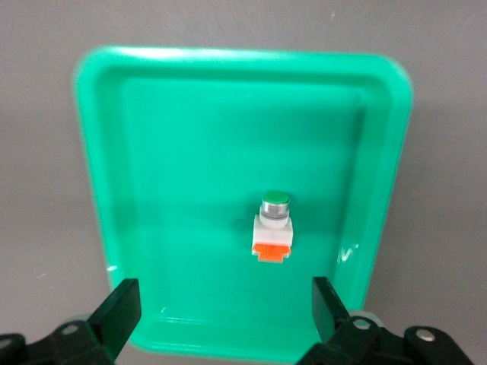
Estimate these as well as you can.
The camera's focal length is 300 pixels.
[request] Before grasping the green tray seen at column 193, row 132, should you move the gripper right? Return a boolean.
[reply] False
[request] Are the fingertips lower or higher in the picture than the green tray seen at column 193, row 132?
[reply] Lower
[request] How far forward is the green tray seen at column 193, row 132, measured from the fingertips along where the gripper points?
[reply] 0.113 m
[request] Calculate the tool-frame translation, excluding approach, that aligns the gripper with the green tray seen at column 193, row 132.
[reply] Left: 0.037 m; up: 0.101 m
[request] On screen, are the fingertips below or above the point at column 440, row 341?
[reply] Above
